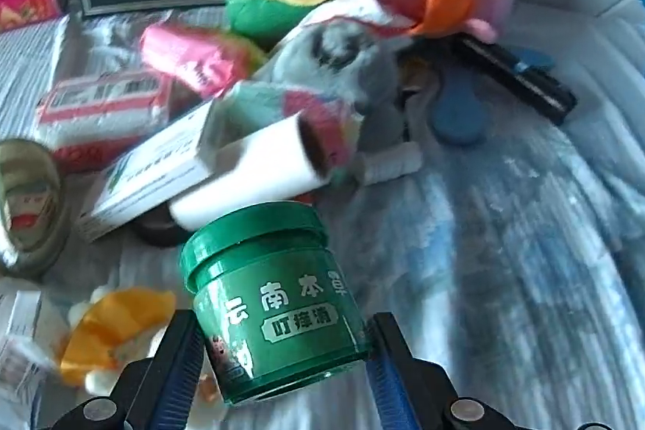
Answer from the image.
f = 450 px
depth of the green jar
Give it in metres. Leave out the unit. 0.097
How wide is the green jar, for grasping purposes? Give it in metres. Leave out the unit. 0.036
